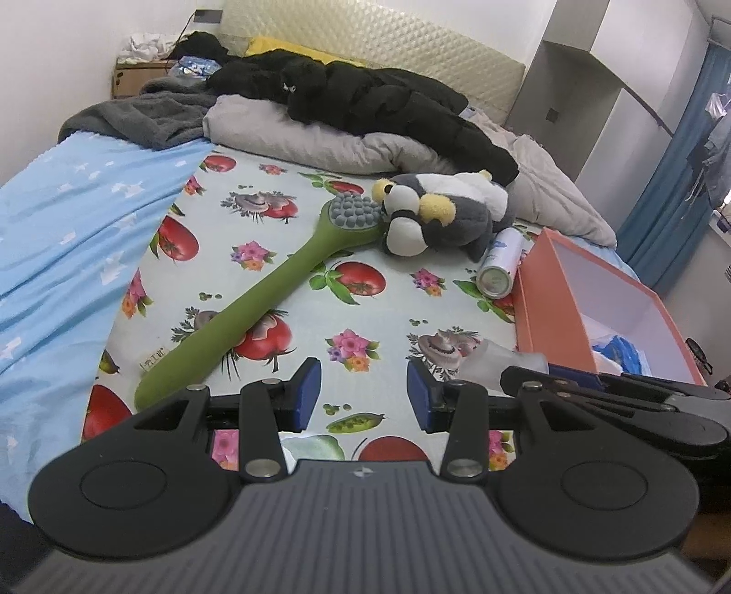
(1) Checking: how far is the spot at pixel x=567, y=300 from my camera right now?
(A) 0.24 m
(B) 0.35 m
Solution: B
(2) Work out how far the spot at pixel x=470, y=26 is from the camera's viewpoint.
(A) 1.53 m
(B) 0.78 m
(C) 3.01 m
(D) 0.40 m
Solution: A
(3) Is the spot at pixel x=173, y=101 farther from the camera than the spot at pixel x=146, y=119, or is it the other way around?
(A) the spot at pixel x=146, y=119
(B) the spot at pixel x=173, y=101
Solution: B
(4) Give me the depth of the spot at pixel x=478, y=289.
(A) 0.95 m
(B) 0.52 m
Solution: B
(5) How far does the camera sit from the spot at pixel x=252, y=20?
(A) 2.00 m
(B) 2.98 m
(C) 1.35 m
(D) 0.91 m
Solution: C
